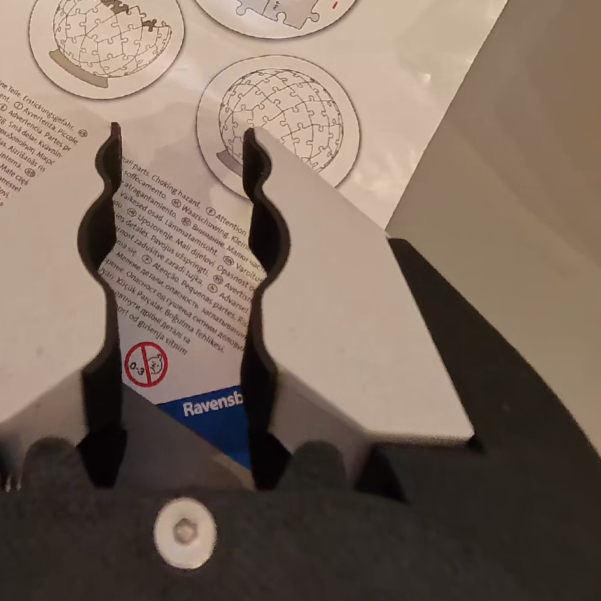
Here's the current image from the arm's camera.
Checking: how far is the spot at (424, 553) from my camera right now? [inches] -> 2.3
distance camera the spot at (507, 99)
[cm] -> 16.9
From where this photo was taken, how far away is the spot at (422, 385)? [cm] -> 7.8
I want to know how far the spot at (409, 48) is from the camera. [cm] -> 16.3
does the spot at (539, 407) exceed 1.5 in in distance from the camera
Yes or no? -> Yes
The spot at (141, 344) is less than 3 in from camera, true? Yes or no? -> No
